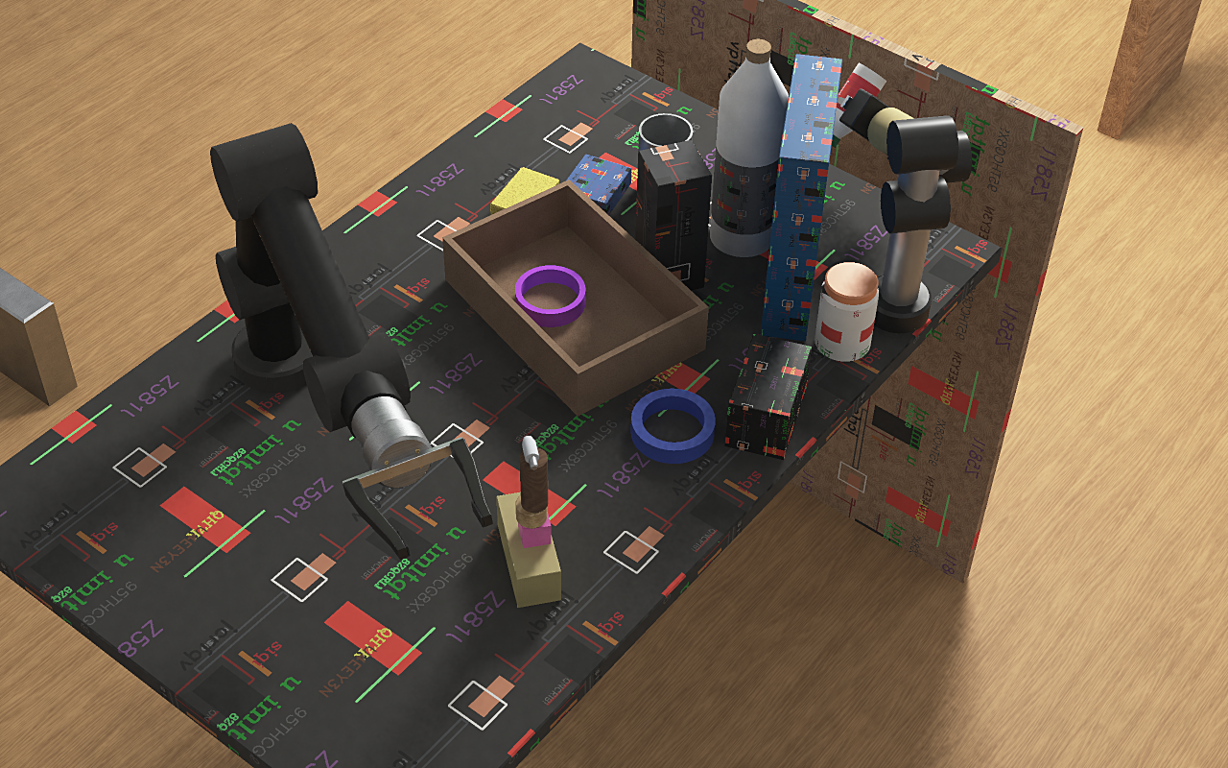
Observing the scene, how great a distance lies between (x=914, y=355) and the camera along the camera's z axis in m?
2.91

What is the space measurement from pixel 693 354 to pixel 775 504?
3.403 feet

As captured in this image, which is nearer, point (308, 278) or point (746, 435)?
point (308, 278)

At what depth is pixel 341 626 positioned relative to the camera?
6.579ft

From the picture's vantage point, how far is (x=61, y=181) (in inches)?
152.58

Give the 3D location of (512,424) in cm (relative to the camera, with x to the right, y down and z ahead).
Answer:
(-12.4, 5.0, 221.7)

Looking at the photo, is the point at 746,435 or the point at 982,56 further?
the point at 982,56

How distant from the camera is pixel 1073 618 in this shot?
3.12 m

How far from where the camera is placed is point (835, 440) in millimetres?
3167

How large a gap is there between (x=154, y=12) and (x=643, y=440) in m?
2.59

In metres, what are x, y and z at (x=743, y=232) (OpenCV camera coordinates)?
(0.171, -0.200, 2.401)

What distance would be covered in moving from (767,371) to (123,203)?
208.7cm

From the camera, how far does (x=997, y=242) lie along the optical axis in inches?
104.62

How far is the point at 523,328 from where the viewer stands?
225.0 cm

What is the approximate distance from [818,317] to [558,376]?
0.34 meters

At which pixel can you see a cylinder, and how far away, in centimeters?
(534,484), 194.7 centimeters

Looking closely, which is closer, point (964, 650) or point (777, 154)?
point (777, 154)

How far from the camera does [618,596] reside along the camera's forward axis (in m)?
2.04
